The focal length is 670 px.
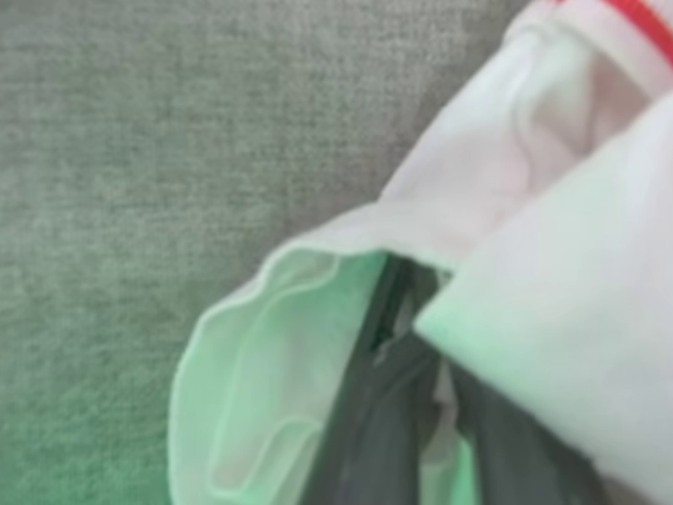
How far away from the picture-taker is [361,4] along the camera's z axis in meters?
0.085

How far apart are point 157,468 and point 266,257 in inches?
1.16

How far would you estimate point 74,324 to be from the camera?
90mm

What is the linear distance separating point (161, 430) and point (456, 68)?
60mm

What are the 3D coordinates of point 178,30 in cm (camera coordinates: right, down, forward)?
(-2.0, -2.8, 8.5)

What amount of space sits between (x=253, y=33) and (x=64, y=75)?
0.023 m

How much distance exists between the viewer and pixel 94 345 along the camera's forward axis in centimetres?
9.1

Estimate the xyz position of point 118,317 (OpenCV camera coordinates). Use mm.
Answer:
(-26, 8, 90)

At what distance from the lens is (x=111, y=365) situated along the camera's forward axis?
0.298 feet

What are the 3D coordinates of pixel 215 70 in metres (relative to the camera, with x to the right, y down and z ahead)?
(-0.015, -0.023, 0.086)

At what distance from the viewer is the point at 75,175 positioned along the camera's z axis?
0.287 feet

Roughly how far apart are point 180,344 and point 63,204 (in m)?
0.023

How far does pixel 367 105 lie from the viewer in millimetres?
86

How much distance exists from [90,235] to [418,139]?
0.042 meters

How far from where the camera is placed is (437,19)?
0.085 meters

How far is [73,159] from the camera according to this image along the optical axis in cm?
8.7

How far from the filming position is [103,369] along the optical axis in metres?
0.091

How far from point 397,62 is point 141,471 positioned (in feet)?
0.199
